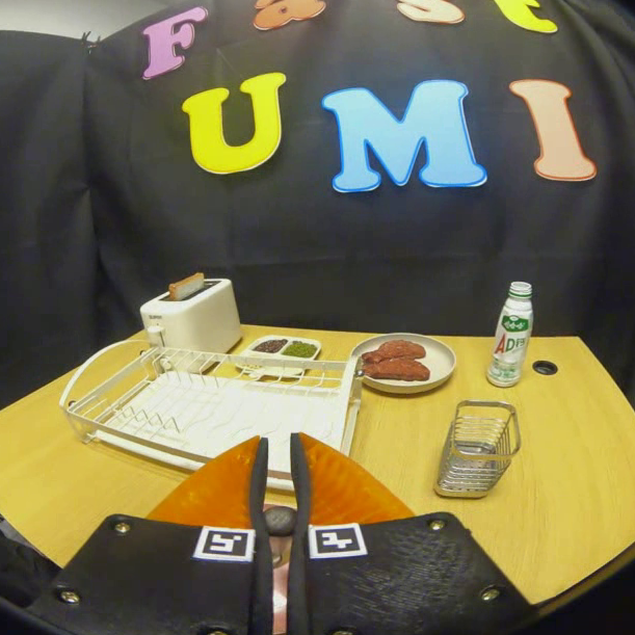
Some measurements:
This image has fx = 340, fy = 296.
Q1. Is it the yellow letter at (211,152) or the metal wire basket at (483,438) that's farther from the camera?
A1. The yellow letter.

